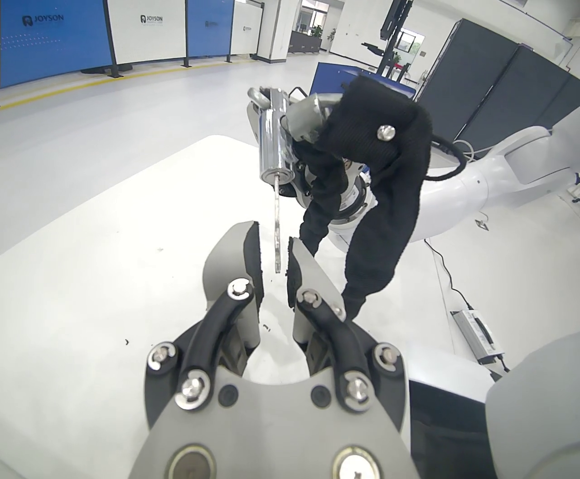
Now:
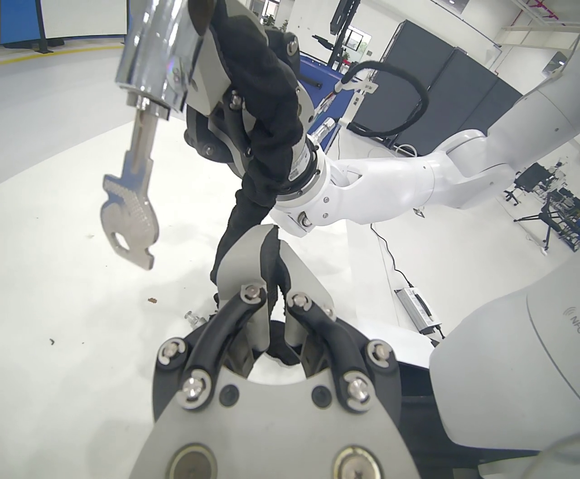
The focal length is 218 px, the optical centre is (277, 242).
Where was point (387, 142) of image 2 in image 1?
[443, 147]
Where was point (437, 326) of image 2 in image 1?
[499, 356]
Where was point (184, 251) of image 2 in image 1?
hidden
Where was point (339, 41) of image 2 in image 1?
[390, 46]
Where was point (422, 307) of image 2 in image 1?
[483, 332]
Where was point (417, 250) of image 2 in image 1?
[478, 267]
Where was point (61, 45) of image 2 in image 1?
[129, 70]
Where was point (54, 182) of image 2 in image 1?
[132, 201]
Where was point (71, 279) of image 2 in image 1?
[146, 286]
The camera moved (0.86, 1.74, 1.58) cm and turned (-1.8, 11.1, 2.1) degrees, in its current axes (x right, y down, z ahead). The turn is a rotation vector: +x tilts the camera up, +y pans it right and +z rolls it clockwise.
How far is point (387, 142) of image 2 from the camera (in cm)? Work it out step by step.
Match in image 1: (443, 147)
Lens distortion: too large to triangulate
Depth by eye ≈ 374.0 cm
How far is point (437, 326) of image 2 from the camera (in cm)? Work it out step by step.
Match in image 1: (499, 356)
Lens distortion: too large to triangulate
Depth by eye ≈ 124.5 cm
